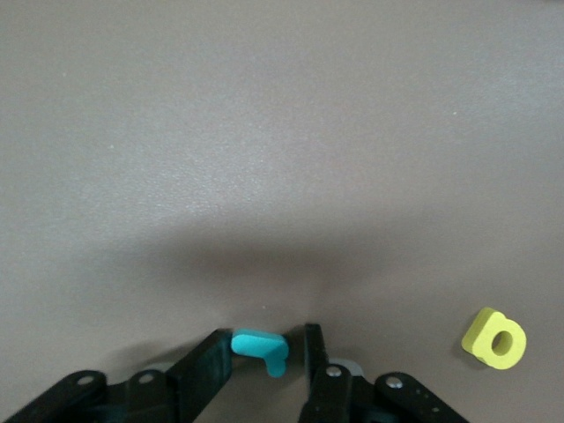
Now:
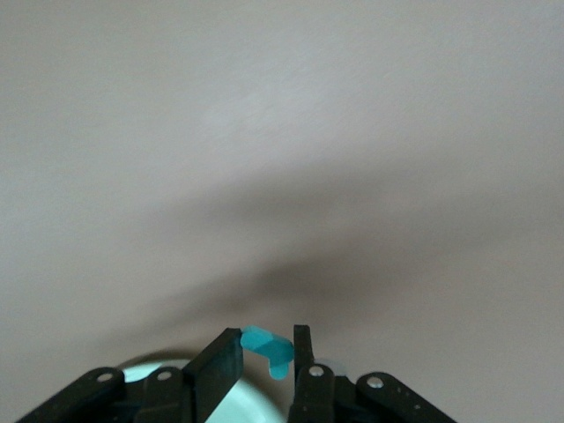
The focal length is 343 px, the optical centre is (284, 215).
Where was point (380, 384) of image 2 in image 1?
on the gripper
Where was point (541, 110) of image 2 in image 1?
[371, 214]
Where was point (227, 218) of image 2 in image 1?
out of view
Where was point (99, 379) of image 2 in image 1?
on the gripper
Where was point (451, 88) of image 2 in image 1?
[226, 176]
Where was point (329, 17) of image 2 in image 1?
[14, 57]
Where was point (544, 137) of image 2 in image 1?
[380, 255]
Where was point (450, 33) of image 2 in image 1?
[220, 95]
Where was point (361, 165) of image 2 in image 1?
[73, 297]
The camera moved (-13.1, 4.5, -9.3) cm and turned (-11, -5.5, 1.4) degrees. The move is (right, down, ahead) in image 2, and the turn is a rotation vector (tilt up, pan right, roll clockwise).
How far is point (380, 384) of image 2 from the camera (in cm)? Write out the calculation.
Same point in image 1: it moves with the camera, so can't triangulate
Estimated depth ≈ 10.7 cm
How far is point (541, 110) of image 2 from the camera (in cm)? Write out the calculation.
Same point in image 1: (371, 214)
Lens distortion: small
Corrected for the turn = (371, 214) rotated by (11, 5.5, -1.4) degrees = (408, 144)
Parallax in x = 408 - 541 = -133 px
Pixels from centre = 408 - 284 = 124 px
Depth = (focal length * move right - pixels from centre * move ahead) / parallax = (343 * (-13.1) - 124 * (-9.3)) / (-133) = (-4493.3 - (-1153.2)) / (-133) = -3340.1 / (-133) = 25.1 cm
